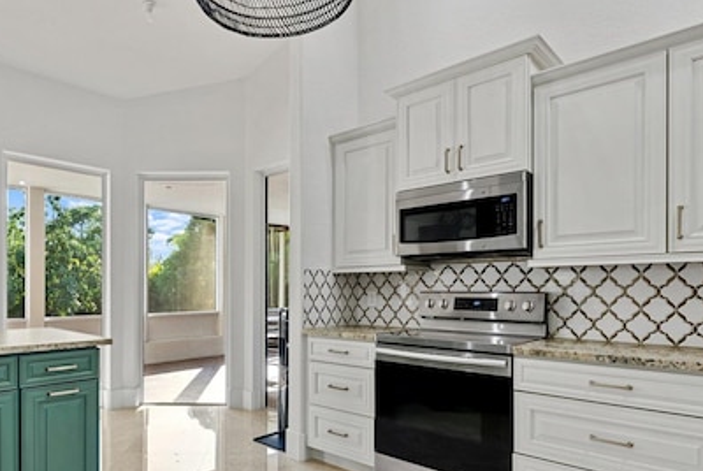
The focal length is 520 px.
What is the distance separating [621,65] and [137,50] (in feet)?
10.7

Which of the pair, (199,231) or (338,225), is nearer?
(338,225)

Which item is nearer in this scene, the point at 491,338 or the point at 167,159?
the point at 491,338

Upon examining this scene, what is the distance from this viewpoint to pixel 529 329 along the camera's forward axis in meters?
3.04

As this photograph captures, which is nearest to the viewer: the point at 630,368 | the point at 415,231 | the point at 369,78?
the point at 630,368

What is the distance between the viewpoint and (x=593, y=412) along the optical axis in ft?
7.64

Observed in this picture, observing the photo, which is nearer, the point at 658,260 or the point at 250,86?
the point at 658,260

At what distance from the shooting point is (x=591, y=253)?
8.85 ft

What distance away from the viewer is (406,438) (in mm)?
2888

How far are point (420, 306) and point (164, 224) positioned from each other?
309 centimetres

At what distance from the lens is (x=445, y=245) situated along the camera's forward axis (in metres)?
3.08

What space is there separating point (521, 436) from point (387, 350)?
818mm

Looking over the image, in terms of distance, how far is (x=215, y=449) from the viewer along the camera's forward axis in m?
3.51

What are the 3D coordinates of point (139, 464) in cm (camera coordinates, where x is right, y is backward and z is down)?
(-138, -311, 150)

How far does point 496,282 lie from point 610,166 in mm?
895

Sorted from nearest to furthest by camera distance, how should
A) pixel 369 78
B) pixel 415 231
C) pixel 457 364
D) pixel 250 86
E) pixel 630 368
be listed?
pixel 630 368, pixel 457 364, pixel 415 231, pixel 369 78, pixel 250 86

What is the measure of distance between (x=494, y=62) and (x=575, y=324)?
1.45 metres

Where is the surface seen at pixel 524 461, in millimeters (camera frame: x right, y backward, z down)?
(790, -2482, 1057)

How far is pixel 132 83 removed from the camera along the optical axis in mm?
4565

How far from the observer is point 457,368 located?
2713mm

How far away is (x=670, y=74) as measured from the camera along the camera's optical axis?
2.55 metres

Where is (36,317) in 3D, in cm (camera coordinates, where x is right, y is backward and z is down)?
(-307, -461, 78)

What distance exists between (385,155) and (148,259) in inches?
108
